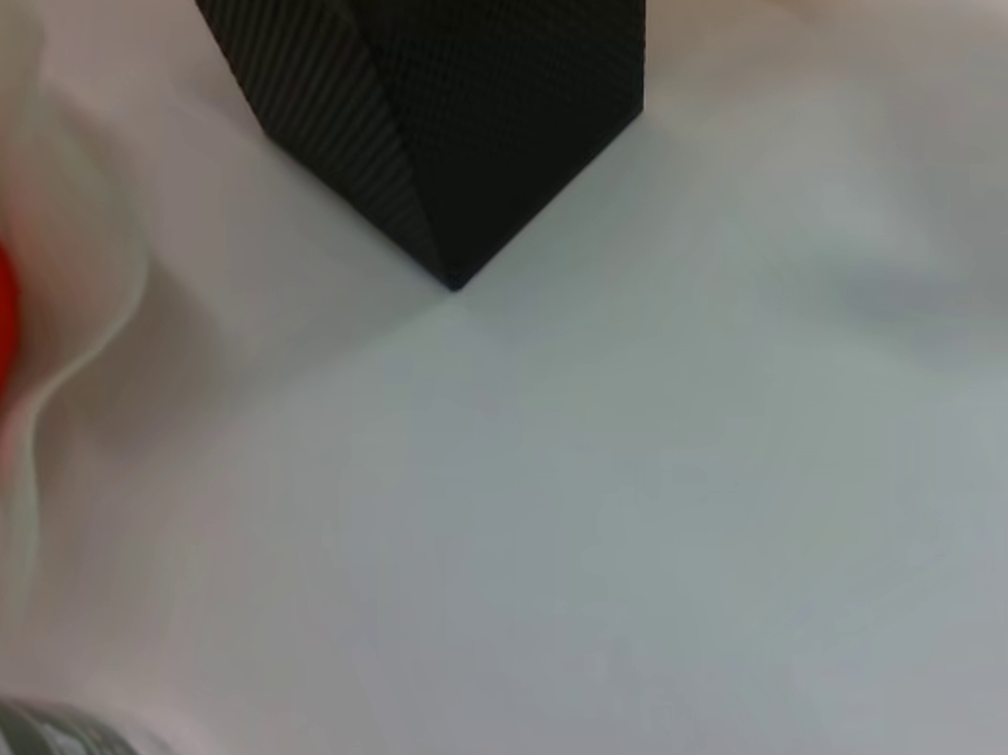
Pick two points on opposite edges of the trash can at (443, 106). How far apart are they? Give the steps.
Real size ≈ 9.5 cm
Edge pixels: (251, 106), (640, 106)
Size in pixels = 640 - 251 = 389 px
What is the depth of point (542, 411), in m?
0.276
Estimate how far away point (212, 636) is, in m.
0.260
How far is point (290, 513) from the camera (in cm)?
26.9
